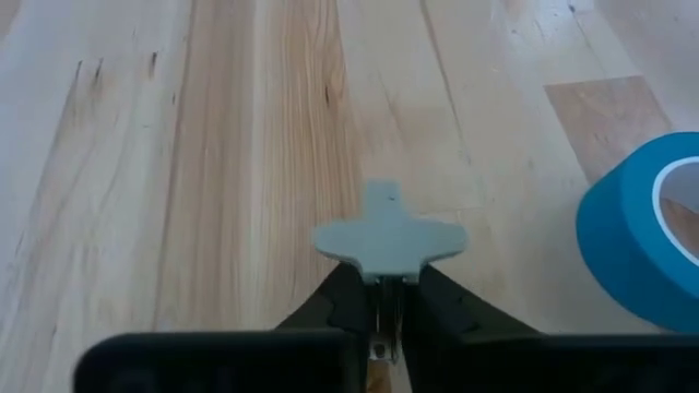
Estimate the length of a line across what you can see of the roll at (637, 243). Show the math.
Physical size ≈ 5.4 cm
Opposite edges: (637, 149), (637, 314)
Size in the image = 314 − 149 = 165 px
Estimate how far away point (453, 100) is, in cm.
15.8
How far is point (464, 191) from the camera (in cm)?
13.8
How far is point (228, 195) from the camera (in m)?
0.139
